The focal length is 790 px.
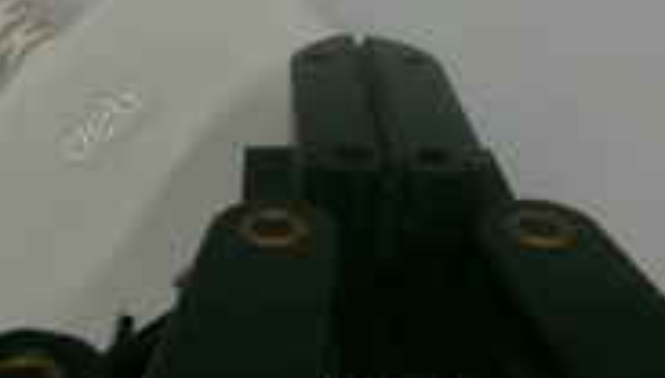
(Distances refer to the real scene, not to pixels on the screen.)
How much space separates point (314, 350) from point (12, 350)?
0.083 feet

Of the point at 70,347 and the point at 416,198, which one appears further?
the point at 416,198

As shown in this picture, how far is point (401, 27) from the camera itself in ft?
0.499

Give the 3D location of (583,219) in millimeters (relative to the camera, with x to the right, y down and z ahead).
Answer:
(26, 3, 82)

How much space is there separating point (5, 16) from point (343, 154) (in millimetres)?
71

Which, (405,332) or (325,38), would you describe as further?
(325,38)

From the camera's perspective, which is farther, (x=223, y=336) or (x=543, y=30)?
(x=543, y=30)

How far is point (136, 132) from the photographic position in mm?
114

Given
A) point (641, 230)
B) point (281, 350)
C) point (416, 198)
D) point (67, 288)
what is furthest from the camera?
point (641, 230)

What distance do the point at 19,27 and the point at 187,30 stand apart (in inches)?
1.23

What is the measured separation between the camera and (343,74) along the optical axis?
0.335ft

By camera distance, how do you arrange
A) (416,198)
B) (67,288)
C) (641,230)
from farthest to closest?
(641,230) > (67,288) > (416,198)

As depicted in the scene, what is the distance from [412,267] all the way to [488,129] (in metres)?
0.067

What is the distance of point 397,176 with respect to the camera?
0.283 feet

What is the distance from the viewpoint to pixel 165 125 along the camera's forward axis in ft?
0.375

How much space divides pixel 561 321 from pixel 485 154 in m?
0.032

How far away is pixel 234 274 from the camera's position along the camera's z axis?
2.82 inches

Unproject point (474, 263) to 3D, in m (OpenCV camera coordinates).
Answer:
(0.014, 0.007, 0.080)

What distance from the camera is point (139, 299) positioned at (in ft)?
0.359

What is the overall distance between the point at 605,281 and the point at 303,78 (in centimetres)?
5.0

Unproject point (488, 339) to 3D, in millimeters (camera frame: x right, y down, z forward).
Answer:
(15, 14, 78)

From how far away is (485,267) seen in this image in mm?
77

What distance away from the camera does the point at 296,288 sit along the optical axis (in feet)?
0.230
